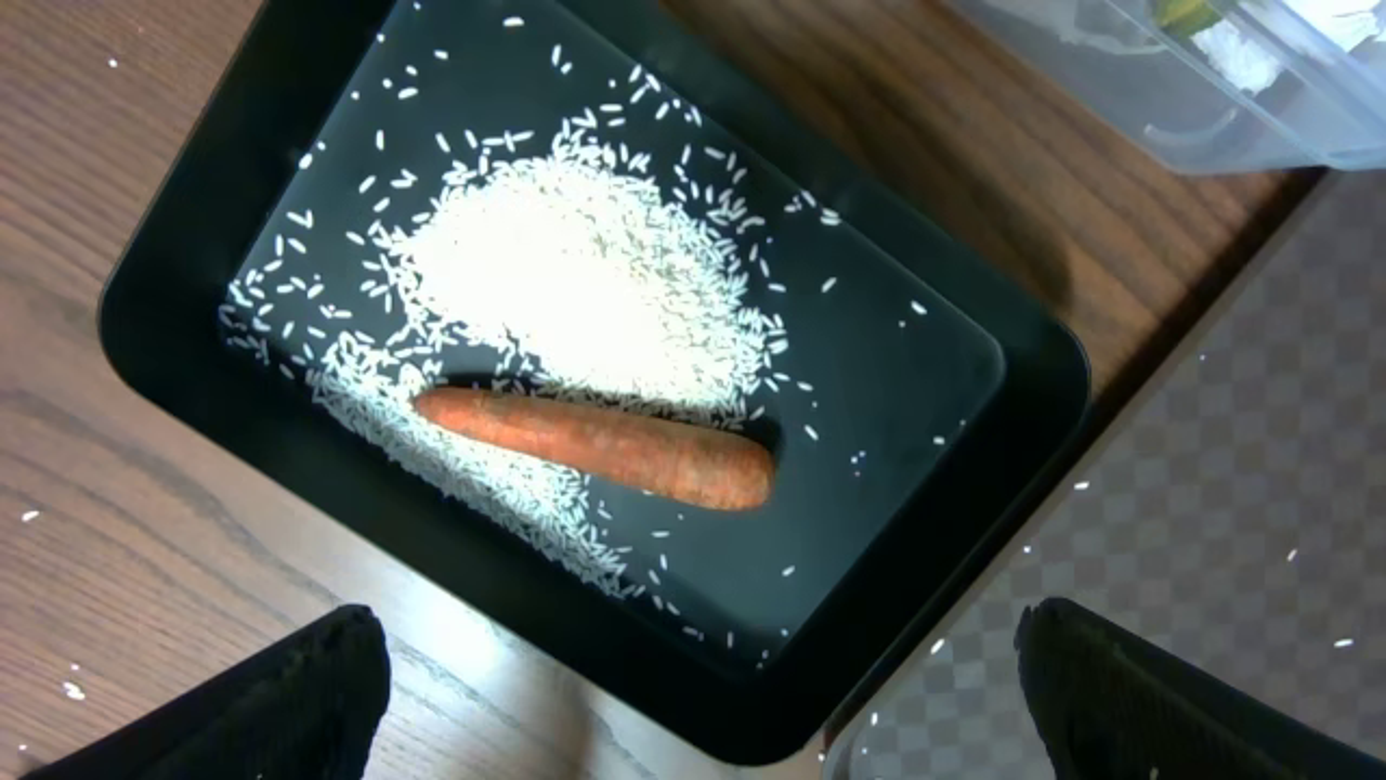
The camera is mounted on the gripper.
(1) How far should the jaws open to grab the carrot stick?
(a) 0.034 meters
(b) 0.021 meters
Solution: b
(2) How long would a straight line from the black tray at (984, 367) to the carrot stick at (700, 466) be?
(a) 0.055 meters
(b) 0.111 meters
(c) 0.028 meters
Solution: b
(3) I need the length of the carrot stick.
(a) 0.196 meters
(b) 0.126 meters
Solution: b
(4) Please tell me the depth of the black tray at (984, 367) as seen from the camera.
(a) 0.258 meters
(b) 0.440 meters
Solution: a
